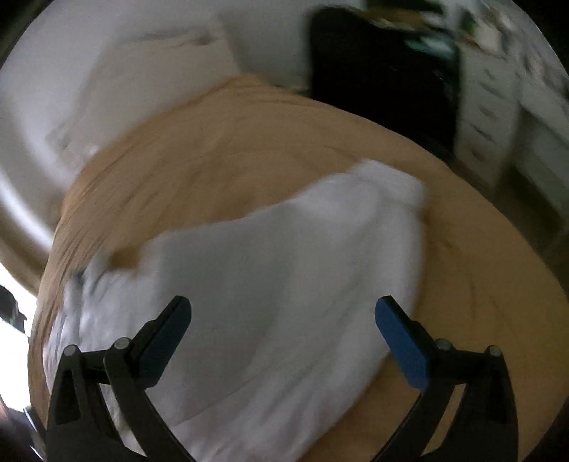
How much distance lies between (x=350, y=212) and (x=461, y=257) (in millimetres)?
142

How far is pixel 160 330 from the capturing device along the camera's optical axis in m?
0.080

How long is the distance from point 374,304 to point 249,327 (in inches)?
4.19

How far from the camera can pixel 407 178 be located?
215 mm

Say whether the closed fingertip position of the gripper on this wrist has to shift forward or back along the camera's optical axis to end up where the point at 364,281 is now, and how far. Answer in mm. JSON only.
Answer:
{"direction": "forward", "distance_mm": 44}

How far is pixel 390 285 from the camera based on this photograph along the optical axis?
6.63 inches

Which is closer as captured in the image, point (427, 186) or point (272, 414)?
point (272, 414)

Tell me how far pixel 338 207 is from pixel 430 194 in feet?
0.473

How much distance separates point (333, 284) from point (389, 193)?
0.119 meters

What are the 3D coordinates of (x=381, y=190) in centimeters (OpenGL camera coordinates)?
(10.8, 5.4, -21.2)

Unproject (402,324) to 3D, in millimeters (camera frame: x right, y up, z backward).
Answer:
(56, -39, -84)

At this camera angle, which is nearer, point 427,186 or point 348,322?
point 348,322

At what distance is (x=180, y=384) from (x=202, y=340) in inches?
1.98

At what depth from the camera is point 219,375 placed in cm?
15.5

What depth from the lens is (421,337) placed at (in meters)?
0.073

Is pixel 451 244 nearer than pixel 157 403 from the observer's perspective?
No

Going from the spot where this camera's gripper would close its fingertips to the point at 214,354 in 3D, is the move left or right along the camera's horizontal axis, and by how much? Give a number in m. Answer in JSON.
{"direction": "left", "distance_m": 0.058}

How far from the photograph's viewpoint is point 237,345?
16.7cm

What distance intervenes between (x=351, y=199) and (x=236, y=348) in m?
0.176

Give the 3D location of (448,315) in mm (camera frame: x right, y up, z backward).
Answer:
(162, -72, -155)

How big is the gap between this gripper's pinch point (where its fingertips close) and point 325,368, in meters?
0.074

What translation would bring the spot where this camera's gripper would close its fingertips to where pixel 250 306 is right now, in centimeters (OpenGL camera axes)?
(-2.7, -2.0, -5.0)

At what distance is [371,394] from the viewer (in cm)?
14.1

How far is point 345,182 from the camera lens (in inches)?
8.70

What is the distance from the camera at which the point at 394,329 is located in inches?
3.51
